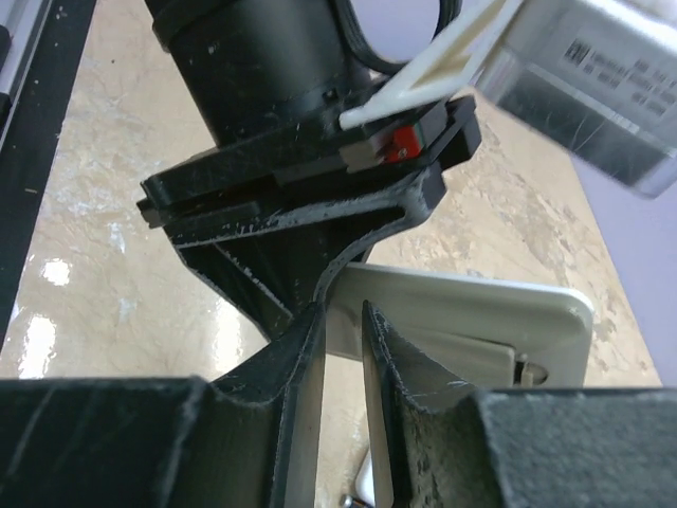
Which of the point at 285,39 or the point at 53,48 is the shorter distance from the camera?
The point at 285,39.
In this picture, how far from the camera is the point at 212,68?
About 11.4 cm.
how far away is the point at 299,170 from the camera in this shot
About 12.1 cm.
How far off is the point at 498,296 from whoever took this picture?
About 14.0 cm.
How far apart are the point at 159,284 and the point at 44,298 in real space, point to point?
About 7.6 cm.
